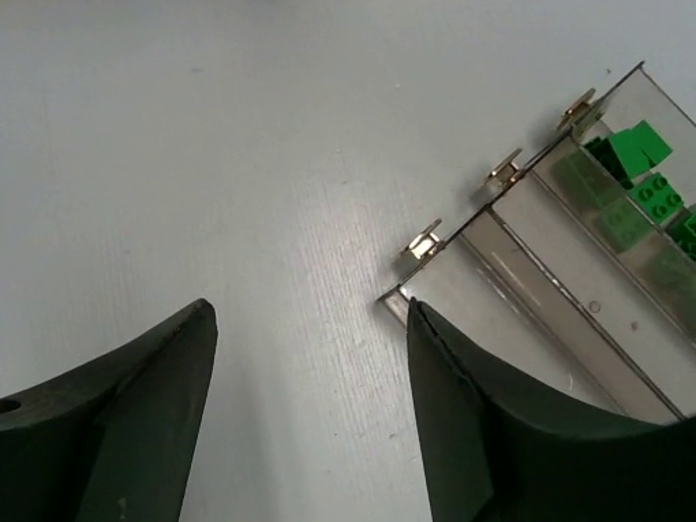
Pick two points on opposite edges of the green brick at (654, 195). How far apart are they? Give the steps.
Actual size ≈ 3.2 cm
Edge pixels: (642, 182), (672, 214)
Size in the image = sqrt((672 - 642)^2 + (214 - 182)^2) = 44 px
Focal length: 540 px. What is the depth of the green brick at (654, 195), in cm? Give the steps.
Distance from the camera = focal length * actual size / size in the image = 540 * 3.2 / 44 = 39.3 cm
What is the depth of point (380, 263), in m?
0.38
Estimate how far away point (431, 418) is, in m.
0.12
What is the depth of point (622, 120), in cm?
40.9
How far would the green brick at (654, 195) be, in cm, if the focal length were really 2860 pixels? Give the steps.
Distance from the camera = focal length * actual size / size in the image = 2860 * 3.2 / 44 = 208.0 cm
